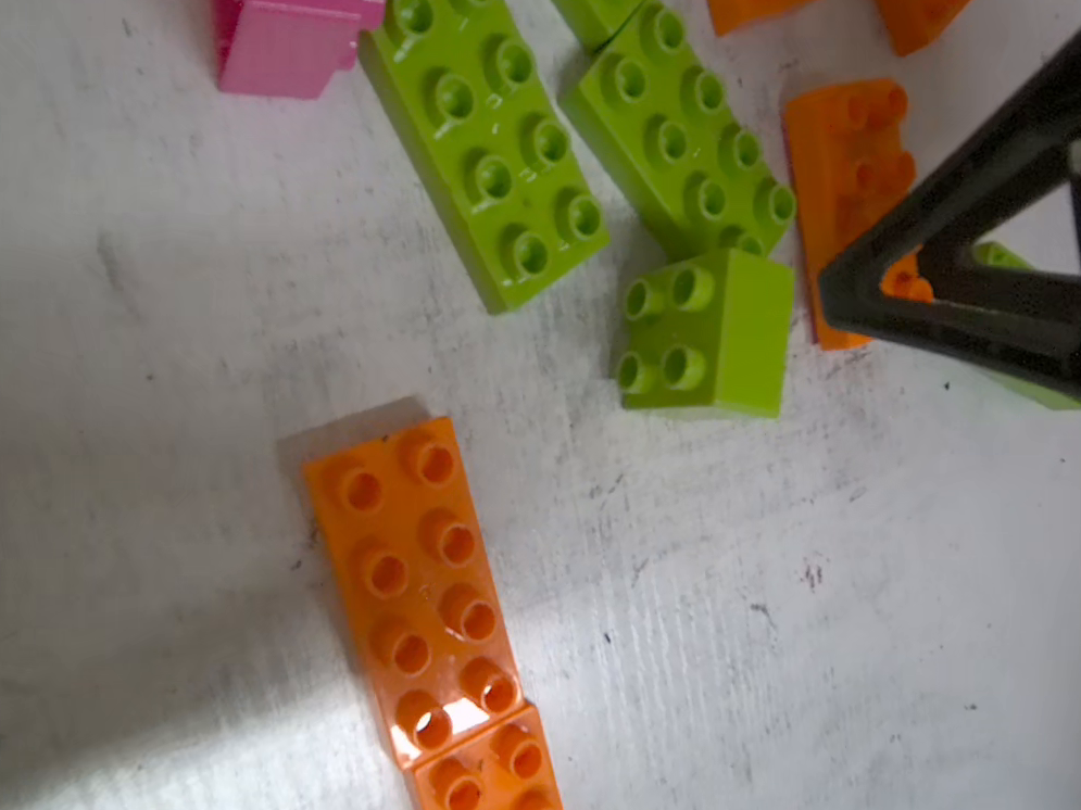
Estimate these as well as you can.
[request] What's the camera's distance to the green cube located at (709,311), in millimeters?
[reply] Around 153 mm
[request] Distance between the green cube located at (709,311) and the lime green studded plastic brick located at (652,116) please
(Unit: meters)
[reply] Around 0.047 m
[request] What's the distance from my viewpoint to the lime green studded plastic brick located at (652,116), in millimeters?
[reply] Around 166 mm
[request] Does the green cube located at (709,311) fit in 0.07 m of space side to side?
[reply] Yes
